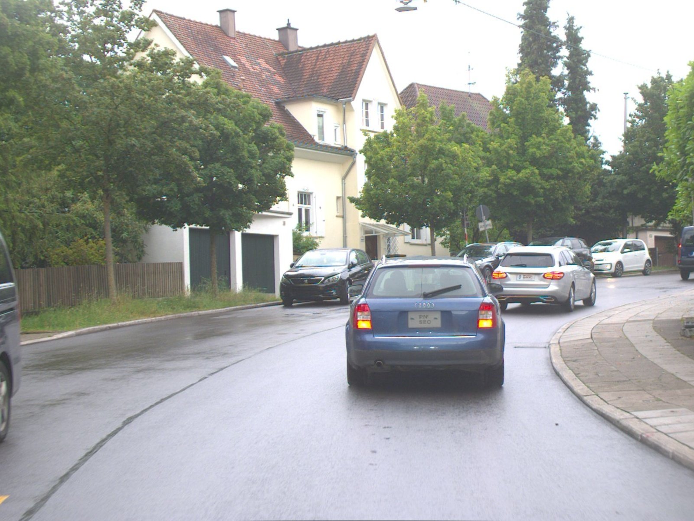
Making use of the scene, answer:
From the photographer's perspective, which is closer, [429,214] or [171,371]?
[171,371]

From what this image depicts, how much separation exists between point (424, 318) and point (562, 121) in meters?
43.5

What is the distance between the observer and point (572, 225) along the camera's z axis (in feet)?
219

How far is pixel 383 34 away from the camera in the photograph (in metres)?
59.4

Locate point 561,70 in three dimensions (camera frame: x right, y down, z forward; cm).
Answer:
(987, -868, 6825)

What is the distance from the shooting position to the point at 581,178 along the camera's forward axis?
57451 mm

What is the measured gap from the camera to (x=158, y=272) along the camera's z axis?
138ft

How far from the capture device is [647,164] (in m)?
65.8

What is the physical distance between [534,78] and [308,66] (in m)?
9.36

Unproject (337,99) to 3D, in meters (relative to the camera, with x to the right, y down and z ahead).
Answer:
(-0.36, -6.15, 57.12)

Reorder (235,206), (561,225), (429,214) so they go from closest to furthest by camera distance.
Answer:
(235,206) → (429,214) → (561,225)

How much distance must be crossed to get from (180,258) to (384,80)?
1711 centimetres

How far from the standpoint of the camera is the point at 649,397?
48.5 feet

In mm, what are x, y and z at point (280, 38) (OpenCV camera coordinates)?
(-2790, -9261, 62475)

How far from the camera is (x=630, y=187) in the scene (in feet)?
217

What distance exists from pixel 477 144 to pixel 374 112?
777 centimetres

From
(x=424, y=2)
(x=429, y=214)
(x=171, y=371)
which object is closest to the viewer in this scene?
(x=171, y=371)

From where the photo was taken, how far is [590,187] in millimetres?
58078

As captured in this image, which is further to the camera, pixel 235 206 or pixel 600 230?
pixel 600 230

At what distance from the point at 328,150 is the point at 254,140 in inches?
749

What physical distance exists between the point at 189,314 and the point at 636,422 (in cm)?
2152

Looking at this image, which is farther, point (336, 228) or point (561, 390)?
point (336, 228)

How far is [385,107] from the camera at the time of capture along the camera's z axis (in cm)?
5893
